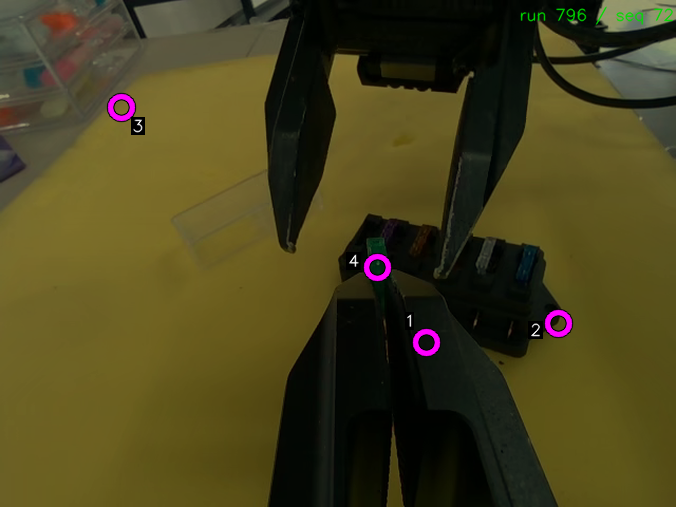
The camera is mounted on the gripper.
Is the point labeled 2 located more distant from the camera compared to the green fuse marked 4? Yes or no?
yes
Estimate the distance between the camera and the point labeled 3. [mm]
473
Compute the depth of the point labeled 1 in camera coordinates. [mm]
67
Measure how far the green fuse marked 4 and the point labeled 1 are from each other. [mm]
30
